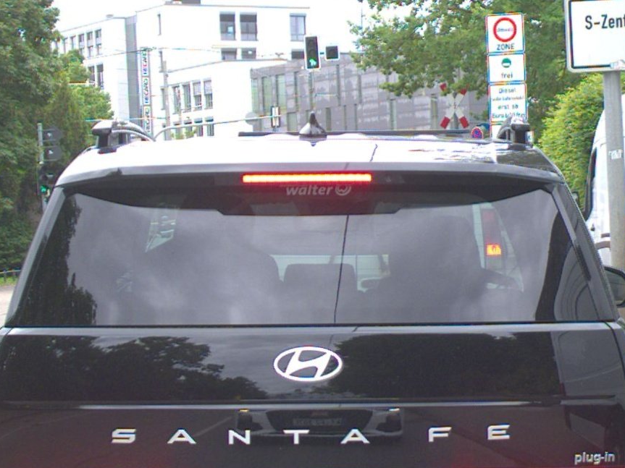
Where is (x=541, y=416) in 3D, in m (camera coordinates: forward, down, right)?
(5.99, 0.44, 0.55)

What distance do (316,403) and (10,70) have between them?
5352 centimetres

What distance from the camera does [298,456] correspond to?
590cm

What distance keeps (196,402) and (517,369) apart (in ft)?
2.60

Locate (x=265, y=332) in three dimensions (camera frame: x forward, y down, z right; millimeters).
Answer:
(6609, 260, -125)

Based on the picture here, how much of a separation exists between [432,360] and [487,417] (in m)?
0.19

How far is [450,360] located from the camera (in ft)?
20.0

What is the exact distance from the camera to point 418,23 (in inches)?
2526

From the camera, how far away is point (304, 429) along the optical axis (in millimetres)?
6011

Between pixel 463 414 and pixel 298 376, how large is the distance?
42 centimetres

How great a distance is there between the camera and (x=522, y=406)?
19.9 feet

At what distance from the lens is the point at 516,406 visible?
598cm

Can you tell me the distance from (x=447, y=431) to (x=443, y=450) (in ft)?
0.16

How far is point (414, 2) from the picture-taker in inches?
2453

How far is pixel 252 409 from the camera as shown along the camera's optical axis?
18.6ft

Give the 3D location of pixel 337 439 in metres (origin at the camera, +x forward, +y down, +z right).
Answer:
(6.07, 0.50, 0.06)

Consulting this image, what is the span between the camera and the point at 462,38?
61.7 meters
